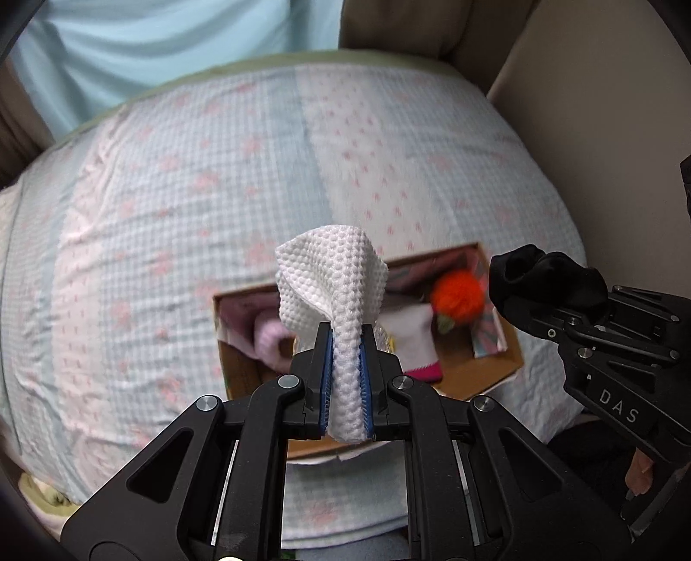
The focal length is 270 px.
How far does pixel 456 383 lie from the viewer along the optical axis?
0.898 ft

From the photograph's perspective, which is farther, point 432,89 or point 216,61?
point 216,61

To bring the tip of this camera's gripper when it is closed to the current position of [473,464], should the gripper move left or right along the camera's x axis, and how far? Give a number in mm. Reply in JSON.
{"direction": "right", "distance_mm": 34}

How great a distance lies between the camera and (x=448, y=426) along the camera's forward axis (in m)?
0.060

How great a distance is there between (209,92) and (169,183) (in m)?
0.272

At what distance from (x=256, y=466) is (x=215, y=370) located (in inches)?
12.60

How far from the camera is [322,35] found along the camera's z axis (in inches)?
26.76

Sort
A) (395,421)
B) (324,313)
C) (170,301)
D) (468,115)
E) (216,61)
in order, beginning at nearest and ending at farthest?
(395,421)
(324,313)
(170,301)
(468,115)
(216,61)

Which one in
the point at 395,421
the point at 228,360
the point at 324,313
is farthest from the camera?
the point at 228,360

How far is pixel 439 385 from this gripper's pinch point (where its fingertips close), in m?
0.220

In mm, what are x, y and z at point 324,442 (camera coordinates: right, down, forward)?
(-20, 171, 214)

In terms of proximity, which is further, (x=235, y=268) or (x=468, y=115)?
(x=468, y=115)

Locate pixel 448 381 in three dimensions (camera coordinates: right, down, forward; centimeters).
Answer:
(12.5, 14.2, 28.5)

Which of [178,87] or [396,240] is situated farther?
[178,87]

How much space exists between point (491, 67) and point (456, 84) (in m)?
0.268

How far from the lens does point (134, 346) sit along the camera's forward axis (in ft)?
0.964

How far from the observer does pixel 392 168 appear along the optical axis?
448mm

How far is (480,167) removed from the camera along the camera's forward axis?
0.478m

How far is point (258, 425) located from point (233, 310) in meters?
0.239

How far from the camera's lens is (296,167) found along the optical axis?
0.426 m

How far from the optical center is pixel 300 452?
7.86 inches

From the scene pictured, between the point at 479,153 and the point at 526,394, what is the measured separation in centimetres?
48.5

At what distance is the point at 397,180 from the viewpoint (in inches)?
17.34

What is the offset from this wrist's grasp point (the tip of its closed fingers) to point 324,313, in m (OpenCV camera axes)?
(-0.009, -0.014, -0.017)

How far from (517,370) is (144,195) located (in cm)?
63.8

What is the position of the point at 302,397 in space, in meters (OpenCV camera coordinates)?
(-0.014, 0.041, 0.074)

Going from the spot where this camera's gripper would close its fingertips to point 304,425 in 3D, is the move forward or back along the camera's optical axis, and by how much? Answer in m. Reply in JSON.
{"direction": "back", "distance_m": 0.067}
